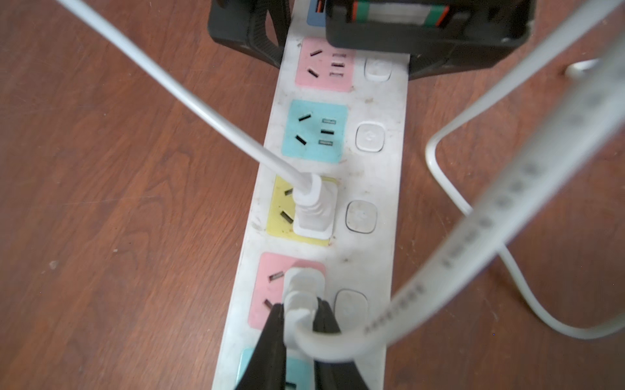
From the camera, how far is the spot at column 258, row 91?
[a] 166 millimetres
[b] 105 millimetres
[a]

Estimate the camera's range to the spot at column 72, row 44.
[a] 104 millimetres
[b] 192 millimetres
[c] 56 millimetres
[b]

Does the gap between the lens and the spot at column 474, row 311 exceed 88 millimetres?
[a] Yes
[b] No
[a]

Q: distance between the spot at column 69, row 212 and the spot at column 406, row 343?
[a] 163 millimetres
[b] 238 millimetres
[b]

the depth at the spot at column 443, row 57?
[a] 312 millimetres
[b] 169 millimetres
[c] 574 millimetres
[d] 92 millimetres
[d]

